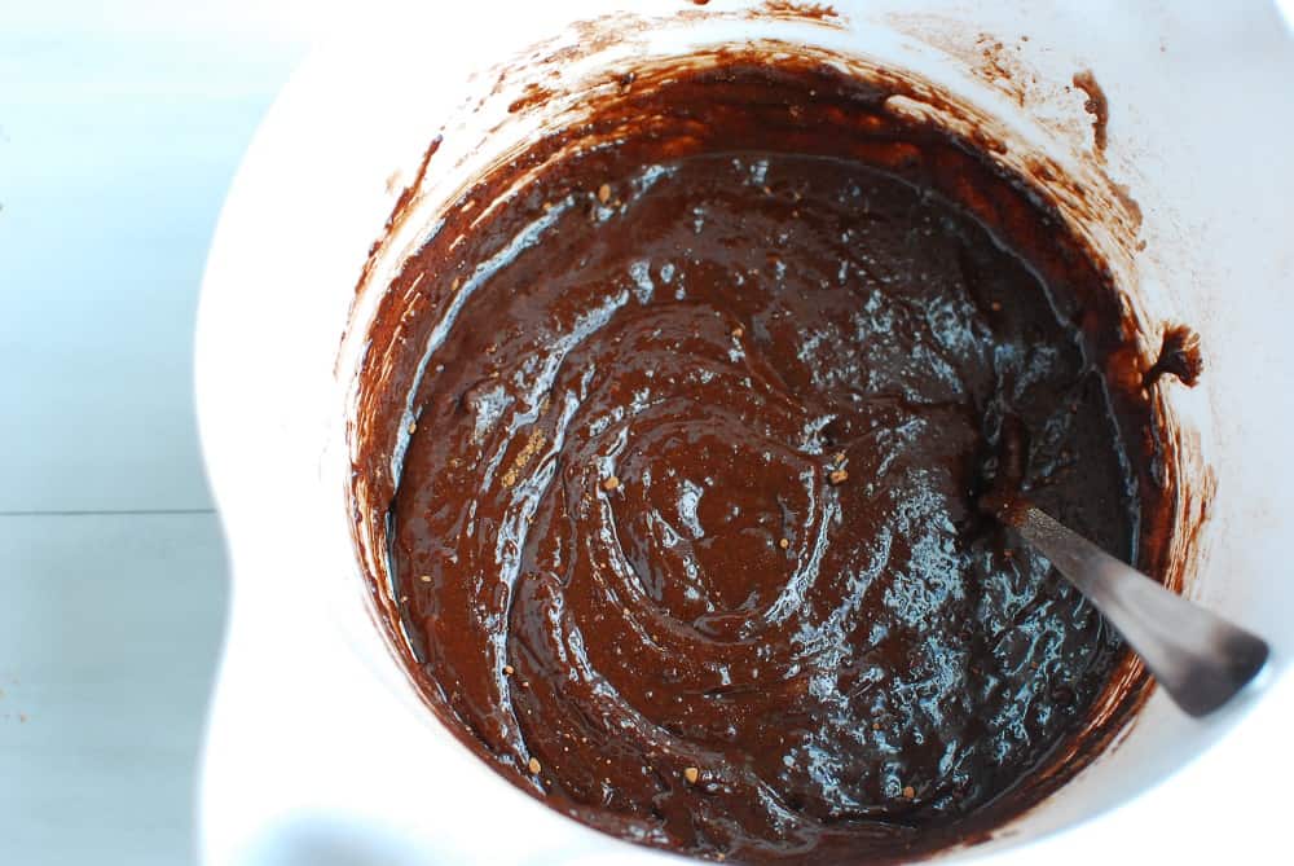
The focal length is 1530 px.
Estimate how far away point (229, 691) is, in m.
0.388
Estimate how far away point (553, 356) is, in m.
0.534
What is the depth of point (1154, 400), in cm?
52.2
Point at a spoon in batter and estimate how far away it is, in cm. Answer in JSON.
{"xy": [1134, 601], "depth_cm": 41.8}
